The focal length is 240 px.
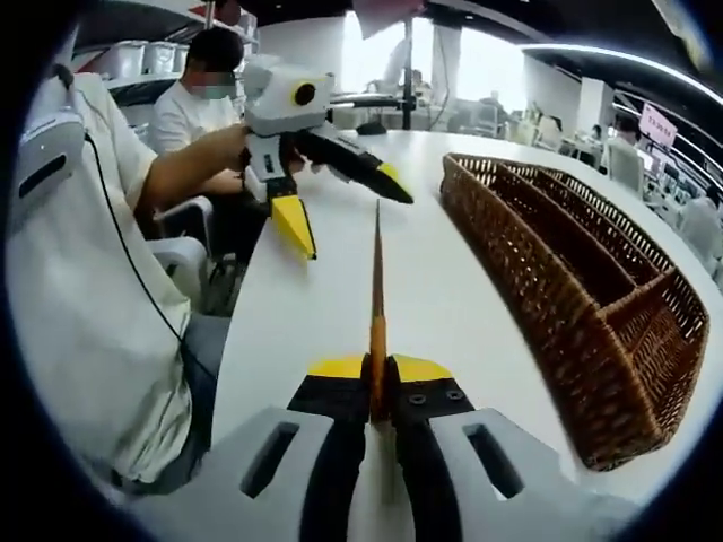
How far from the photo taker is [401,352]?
0.413 feet

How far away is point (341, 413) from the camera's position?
2.40 inches

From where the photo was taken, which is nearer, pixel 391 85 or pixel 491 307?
pixel 491 307

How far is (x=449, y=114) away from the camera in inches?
104.39

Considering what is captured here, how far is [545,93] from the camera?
282.4cm

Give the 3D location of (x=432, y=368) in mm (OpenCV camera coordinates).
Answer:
(24, 49, 91)

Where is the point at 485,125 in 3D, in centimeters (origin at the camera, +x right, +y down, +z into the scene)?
(156.7, -178.6, 277.9)

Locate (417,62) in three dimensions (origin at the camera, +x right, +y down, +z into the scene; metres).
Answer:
(0.663, -2.913, 2.779)

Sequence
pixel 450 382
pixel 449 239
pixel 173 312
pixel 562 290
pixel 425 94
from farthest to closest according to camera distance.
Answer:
pixel 425 94 → pixel 173 312 → pixel 449 239 → pixel 562 290 → pixel 450 382

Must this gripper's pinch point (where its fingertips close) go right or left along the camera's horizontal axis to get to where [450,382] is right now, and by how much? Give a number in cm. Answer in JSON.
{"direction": "right", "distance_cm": 1.8}

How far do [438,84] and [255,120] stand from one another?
3.900 metres

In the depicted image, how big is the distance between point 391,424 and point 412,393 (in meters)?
0.038

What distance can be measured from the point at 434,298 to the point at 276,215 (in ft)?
0.412

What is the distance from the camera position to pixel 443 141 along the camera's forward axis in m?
0.607

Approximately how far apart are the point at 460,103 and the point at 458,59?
1.131m

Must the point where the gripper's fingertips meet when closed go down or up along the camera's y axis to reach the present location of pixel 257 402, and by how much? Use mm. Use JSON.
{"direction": "down", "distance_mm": 22}

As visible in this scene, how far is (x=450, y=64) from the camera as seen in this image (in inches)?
110.20

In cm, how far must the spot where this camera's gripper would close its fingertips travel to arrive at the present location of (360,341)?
2.0

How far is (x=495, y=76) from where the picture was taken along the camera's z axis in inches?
111.18

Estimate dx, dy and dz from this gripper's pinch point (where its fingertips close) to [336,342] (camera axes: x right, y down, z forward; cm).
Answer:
(-3.3, -0.3, 0.2)

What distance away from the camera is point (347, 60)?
2678mm

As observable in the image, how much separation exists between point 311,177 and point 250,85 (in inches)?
7.19

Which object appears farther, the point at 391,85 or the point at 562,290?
the point at 391,85

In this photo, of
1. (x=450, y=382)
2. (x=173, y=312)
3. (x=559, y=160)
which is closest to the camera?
(x=450, y=382)

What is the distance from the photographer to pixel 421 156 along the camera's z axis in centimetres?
46.1

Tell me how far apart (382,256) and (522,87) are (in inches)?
186.40
